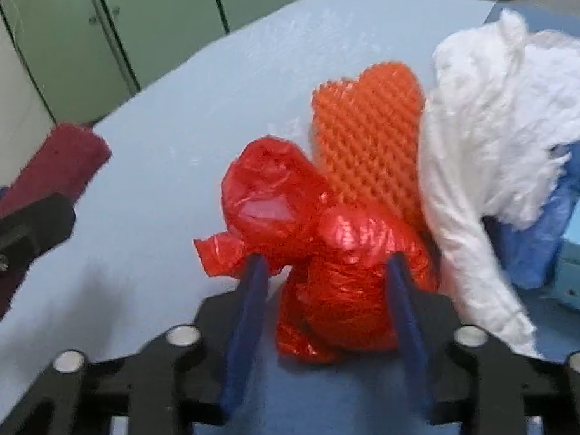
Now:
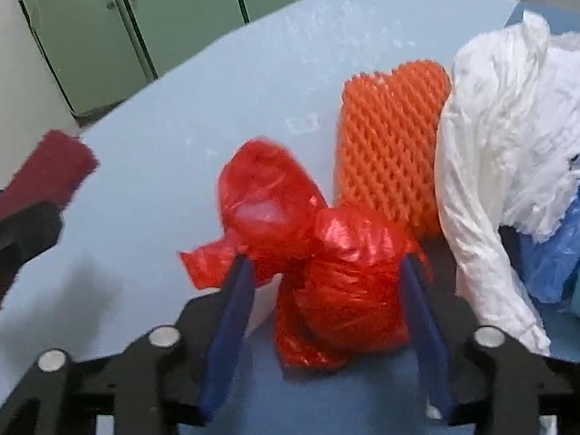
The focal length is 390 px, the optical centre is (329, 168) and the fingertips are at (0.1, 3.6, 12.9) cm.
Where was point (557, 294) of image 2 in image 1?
[539, 279]
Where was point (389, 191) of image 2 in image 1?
[377, 192]
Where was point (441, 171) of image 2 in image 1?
[425, 163]
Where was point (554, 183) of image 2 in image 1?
[534, 172]
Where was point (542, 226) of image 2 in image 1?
[525, 213]
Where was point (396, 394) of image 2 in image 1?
[391, 391]
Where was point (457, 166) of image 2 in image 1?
[440, 158]
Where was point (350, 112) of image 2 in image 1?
[323, 119]
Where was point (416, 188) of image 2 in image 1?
[404, 187]
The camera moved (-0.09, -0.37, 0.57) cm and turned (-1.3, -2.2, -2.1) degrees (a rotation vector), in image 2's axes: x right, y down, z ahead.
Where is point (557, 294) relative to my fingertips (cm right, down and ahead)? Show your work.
Same point in image 1: (539, 279)
Lens distortion: too large to triangulate
Depth ≈ 11.7 cm
Right of the camera ≈ 8.2 cm
Down from the camera ≈ 4.5 cm
Offset = (right, down, depth) − fingertips = (8.2, 4.5, 11.7) − (0.1, 3.6, 12.9) = (8.1, 0.9, -1.2) cm
Between the fingers? no
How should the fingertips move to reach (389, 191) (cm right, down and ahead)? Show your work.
Same point in image 1: (377, 192)
Lens distortion: small
Corrected for the turn = (377, 192) rotated by (1.3, 2.2, 2.1) degrees = (391, 185)
Parallax in y = 185 − 191 = -6 px, too small to triangulate
Depth ≈ 17.3 cm
Right of the camera = (x − centre x) × depth / focal length = (389 − 329) × 17.3 / 390 = 2.7 cm
Down from the camera = (y − centre y) × depth / focal length = (191 − 168) × 17.3 / 390 = 1.0 cm
Offset = (right, down, depth) − fingertips = (2.7, 1.0, 17.3) − (0.1, 3.6, 12.9) = (2.6, -2.6, 4.4) cm
Between the fingers? no
